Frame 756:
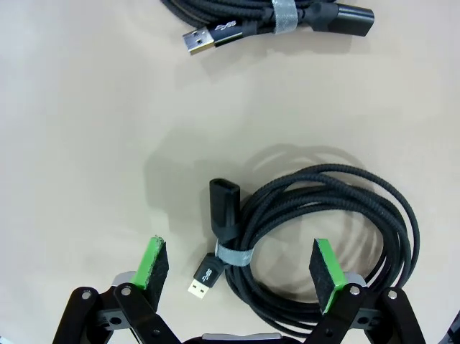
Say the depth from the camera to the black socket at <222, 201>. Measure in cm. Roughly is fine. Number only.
13
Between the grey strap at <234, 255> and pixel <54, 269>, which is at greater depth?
pixel <54, 269>
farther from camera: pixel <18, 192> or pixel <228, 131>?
pixel <18, 192>
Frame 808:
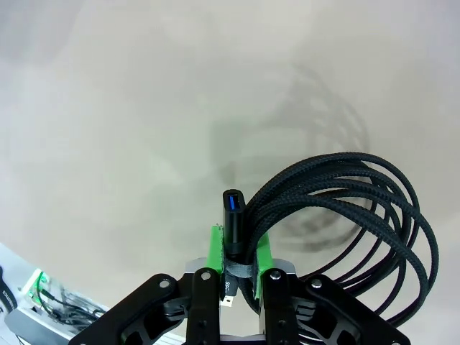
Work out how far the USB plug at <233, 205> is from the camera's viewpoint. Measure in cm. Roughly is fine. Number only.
12
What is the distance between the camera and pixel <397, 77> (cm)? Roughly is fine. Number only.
14
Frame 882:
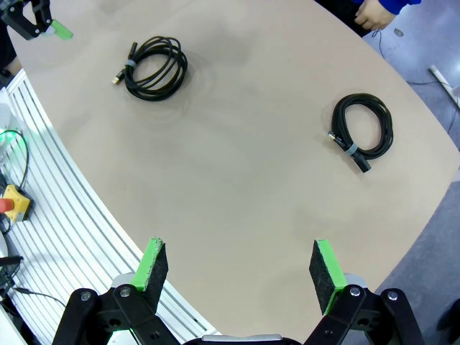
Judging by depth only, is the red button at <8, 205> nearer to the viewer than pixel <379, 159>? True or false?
false
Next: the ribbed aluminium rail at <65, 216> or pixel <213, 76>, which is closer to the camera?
pixel <213, 76>
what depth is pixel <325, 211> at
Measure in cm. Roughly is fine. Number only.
41
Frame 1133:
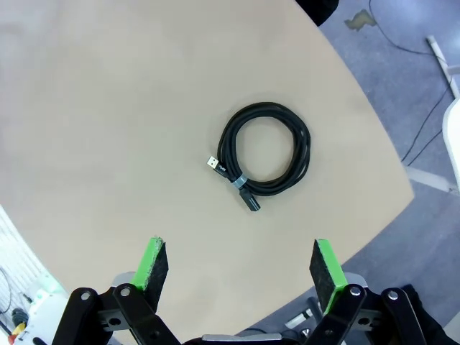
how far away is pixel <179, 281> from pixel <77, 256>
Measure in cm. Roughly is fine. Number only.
18
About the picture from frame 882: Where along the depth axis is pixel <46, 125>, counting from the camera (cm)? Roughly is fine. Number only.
60
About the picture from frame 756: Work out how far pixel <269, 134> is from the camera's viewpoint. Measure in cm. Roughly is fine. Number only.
14
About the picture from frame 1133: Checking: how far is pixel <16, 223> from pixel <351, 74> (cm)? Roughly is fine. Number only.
62
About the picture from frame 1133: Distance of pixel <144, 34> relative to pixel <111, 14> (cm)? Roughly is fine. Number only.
7
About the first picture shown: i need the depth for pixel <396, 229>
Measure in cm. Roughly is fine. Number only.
13
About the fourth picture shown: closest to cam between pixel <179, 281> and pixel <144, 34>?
pixel <144, 34>
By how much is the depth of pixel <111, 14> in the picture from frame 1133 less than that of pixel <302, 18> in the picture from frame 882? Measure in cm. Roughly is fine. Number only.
16
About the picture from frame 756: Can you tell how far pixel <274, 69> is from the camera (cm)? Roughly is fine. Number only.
13
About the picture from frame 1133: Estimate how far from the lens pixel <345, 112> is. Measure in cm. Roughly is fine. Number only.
34
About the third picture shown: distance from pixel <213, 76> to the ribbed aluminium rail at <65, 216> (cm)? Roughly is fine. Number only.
50
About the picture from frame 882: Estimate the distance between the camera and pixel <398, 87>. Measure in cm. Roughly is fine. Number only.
43
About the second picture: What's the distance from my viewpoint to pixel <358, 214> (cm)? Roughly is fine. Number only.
11
